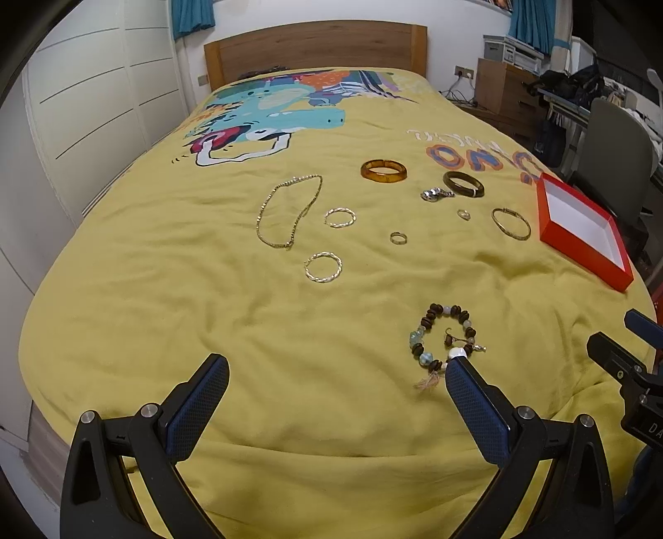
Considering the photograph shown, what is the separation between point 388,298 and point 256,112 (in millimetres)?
923

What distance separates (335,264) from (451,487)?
0.790 feet

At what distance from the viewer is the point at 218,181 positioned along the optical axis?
1.343ft

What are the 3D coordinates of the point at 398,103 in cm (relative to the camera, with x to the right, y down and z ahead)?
(24.9, -71.9, 81.9)

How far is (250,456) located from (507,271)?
1.070 ft

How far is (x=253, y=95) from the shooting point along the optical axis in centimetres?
105.4

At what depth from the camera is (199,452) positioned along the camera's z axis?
15.2 cm

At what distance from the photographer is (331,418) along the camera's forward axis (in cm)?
17.4

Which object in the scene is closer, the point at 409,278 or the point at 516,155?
the point at 409,278

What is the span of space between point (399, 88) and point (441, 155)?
3.265 feet

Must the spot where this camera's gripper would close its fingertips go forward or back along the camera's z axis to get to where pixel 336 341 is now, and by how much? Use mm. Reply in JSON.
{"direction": "forward", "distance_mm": 87}

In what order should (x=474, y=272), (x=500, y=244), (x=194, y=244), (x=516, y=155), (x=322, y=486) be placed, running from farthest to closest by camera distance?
(x=516, y=155)
(x=194, y=244)
(x=500, y=244)
(x=474, y=272)
(x=322, y=486)

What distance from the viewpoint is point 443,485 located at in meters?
0.135

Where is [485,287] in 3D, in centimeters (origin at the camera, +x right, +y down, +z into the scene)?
(15.6, 0.5, 23.6)

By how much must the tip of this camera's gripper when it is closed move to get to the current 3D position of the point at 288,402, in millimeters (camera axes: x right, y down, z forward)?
(-38, 60, 53)

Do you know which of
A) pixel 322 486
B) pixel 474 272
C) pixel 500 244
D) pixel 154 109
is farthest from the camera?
pixel 154 109

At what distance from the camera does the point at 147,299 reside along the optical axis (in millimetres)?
256

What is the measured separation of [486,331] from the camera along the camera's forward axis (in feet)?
0.675

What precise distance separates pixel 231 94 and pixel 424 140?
126.1cm

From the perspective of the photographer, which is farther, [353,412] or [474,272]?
[474,272]

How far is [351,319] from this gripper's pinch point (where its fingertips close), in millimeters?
100

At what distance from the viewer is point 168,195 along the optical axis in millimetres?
408

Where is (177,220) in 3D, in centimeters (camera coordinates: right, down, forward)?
(-25.9, -10.1, 34.7)

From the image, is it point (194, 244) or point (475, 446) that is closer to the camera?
point (475, 446)

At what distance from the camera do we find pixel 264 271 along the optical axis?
0.273m

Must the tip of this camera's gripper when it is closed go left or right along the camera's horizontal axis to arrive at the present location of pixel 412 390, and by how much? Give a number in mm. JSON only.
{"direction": "right", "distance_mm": 60}

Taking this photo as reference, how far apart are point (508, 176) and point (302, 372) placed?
1.695 feet
